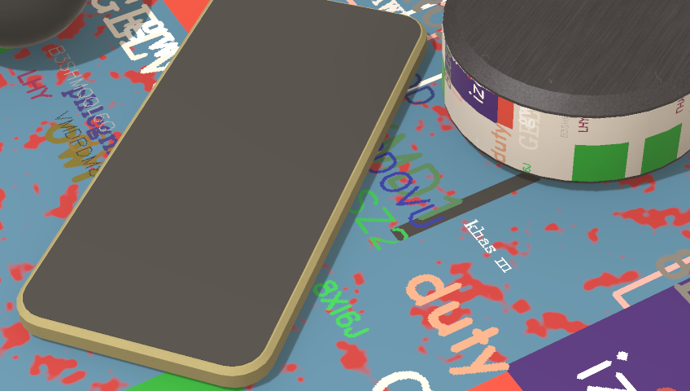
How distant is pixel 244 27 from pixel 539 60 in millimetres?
107

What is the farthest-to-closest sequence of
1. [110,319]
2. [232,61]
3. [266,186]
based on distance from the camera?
[232,61] > [266,186] > [110,319]

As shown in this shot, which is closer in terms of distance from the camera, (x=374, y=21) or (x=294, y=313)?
(x=294, y=313)

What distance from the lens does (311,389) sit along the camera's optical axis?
1.352 feet

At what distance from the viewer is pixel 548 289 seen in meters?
0.433

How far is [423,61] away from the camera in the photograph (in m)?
0.503

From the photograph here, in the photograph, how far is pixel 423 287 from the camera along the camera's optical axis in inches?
17.14

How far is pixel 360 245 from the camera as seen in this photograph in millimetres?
448

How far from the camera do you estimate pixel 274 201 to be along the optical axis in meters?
0.450

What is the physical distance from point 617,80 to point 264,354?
0.127 meters

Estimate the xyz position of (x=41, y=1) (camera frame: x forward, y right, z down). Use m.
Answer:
(0.484, -0.095, -0.061)

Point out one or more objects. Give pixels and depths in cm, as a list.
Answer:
- phone (227, 189): 45.4 cm

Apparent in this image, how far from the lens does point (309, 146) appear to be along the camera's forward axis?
1.528 feet

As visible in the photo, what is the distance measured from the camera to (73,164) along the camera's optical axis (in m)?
0.476

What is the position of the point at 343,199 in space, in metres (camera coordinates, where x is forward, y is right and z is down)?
(0.451, 0.000, 0.001)

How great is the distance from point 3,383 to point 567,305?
0.155 metres

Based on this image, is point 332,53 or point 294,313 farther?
point 332,53

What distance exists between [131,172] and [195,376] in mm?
77
